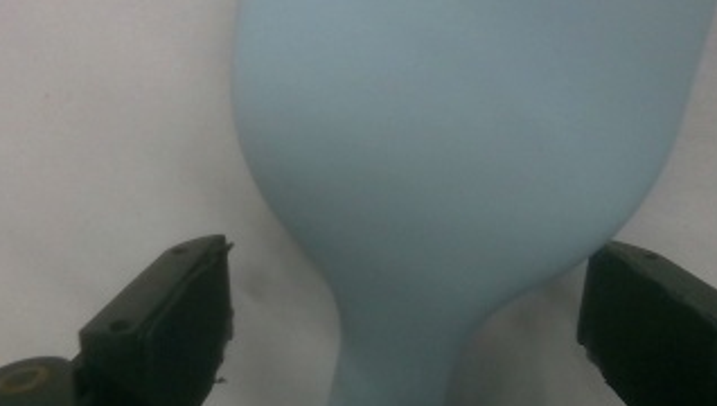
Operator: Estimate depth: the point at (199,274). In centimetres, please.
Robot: 8.1 centimetres
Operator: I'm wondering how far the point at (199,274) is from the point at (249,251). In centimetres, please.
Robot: 5.2 centimetres
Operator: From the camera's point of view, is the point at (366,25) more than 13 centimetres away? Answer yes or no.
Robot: no
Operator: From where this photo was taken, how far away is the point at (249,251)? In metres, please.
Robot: 0.134 metres
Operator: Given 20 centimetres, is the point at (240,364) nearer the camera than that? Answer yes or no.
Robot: yes
